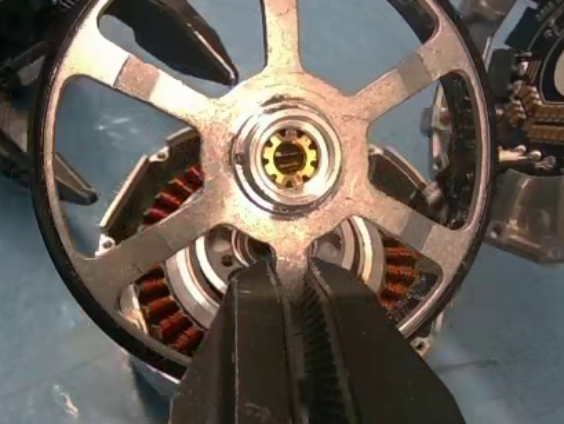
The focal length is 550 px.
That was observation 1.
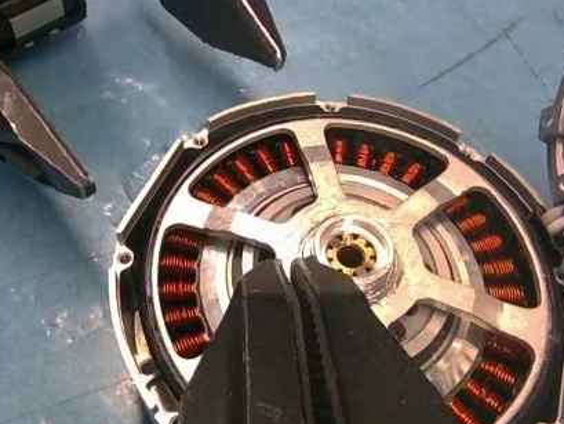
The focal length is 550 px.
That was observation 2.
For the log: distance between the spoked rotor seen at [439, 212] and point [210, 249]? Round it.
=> about 5 cm
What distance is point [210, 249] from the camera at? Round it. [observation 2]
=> about 12 cm
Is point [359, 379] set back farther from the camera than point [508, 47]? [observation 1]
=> no
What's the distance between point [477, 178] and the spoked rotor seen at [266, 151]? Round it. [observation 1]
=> about 4 cm
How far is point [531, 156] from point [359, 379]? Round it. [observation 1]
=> about 10 cm
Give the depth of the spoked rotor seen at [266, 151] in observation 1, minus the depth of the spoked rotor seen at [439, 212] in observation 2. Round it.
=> -3 cm
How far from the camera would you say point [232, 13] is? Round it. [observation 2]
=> about 16 cm
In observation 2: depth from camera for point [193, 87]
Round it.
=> about 18 cm
